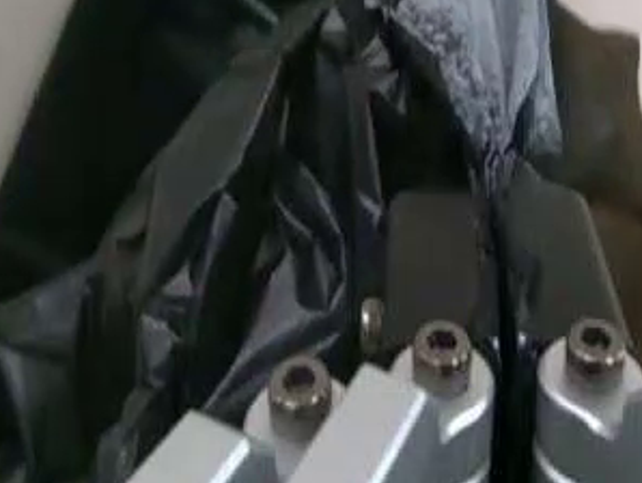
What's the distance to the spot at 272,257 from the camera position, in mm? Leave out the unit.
132

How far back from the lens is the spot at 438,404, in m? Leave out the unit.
0.090

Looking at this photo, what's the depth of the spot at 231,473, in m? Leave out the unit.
0.079

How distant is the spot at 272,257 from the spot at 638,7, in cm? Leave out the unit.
41.3

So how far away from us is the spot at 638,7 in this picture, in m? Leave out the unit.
0.453

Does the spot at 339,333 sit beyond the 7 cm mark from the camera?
yes

